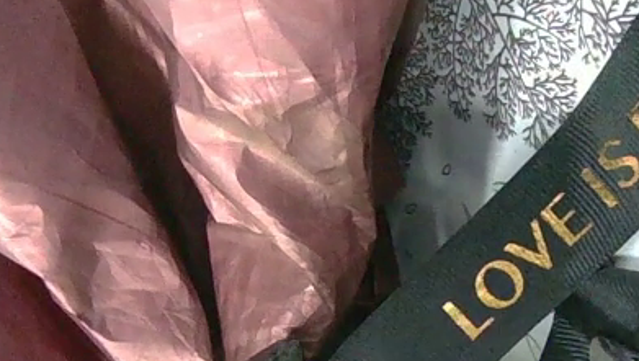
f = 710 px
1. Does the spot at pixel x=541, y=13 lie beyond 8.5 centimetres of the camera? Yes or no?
yes
